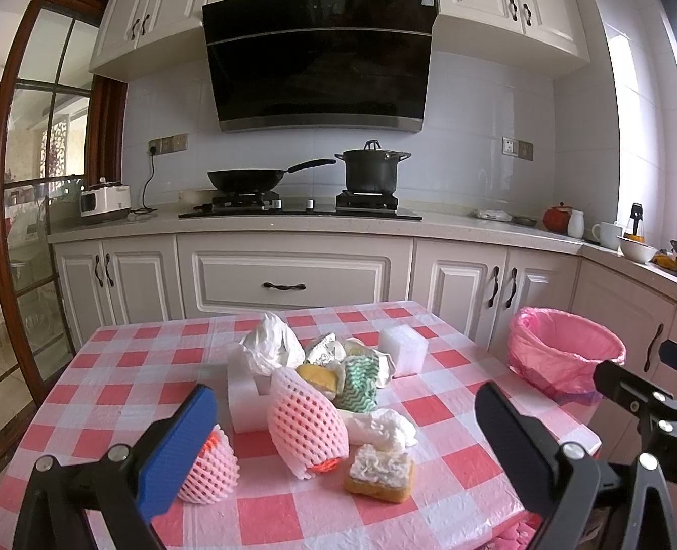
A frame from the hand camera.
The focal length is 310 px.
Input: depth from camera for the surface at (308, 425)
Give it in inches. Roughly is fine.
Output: 10in.
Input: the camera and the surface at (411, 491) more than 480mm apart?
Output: No.
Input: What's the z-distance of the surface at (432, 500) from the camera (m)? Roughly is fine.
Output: 0.24m.
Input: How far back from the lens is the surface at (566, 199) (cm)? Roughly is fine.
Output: 115cm.
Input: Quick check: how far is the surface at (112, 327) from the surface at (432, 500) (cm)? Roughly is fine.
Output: 72cm.
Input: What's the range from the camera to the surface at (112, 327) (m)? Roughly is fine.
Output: 0.58m.
